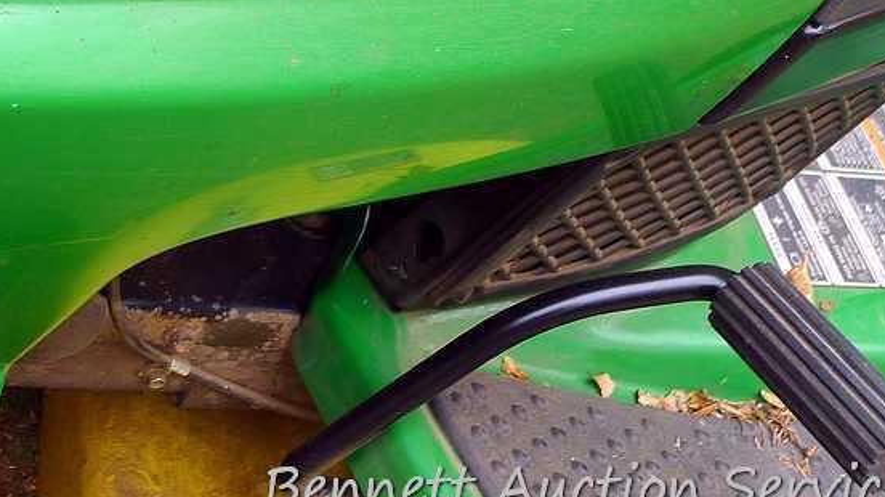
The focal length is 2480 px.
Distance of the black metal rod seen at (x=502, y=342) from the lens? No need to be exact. 105 cm.
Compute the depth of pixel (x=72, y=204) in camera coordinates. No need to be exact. Roughly 90 cm.
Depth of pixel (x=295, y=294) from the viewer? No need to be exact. Roughly 119 cm.
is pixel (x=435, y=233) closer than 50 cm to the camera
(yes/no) no
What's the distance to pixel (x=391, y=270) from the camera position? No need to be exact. I'd say 116 cm.
